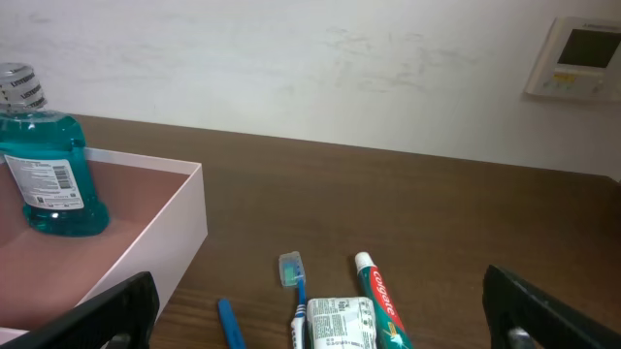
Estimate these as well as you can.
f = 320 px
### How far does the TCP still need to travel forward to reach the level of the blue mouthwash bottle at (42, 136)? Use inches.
approx. 7.5in

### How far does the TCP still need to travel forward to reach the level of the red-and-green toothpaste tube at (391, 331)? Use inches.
approx. 4.2in

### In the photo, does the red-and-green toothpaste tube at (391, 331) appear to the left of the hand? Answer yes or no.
no

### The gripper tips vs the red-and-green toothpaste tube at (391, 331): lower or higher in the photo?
higher

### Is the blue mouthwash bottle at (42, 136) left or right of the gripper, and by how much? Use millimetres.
236mm left

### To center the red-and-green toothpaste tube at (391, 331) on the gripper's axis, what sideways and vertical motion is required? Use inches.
2.7in right / 6.0in down

